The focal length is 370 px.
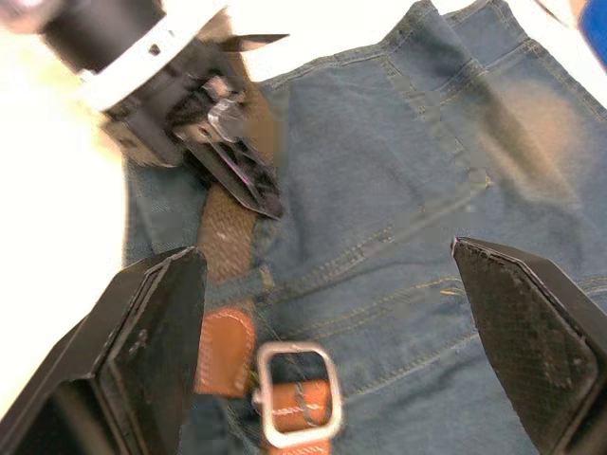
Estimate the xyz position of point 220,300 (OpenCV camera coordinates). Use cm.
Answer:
(-4.3, 4.0, 19.3)

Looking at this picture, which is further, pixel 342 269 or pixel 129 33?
pixel 342 269

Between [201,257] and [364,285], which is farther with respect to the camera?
[364,285]

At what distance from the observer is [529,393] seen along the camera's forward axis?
71 mm

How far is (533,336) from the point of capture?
69mm

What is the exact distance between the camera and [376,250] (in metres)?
0.240

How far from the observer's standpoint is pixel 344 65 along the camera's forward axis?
0.969 ft

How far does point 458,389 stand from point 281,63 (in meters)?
0.255

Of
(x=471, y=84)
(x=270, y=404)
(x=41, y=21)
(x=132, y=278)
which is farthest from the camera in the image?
(x=471, y=84)

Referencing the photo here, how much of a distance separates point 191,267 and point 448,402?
18.8 centimetres

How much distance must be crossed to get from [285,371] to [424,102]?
0.774 ft

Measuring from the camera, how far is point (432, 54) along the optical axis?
1.021ft

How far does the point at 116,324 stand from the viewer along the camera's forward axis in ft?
0.200

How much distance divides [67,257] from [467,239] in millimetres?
206

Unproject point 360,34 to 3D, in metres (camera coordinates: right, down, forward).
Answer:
(0.050, -0.164, 0.321)

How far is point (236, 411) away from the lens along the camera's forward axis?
0.180 m

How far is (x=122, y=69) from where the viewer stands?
0.449 feet

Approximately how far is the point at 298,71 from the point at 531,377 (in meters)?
0.263

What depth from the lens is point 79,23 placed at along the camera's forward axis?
5.40 inches

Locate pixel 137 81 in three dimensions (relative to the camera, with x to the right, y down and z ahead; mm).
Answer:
(-62, -54, 140)

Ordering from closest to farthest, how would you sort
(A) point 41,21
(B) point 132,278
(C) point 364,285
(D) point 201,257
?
(B) point 132,278 < (D) point 201,257 < (A) point 41,21 < (C) point 364,285

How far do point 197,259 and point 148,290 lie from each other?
28mm

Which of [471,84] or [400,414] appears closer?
[400,414]
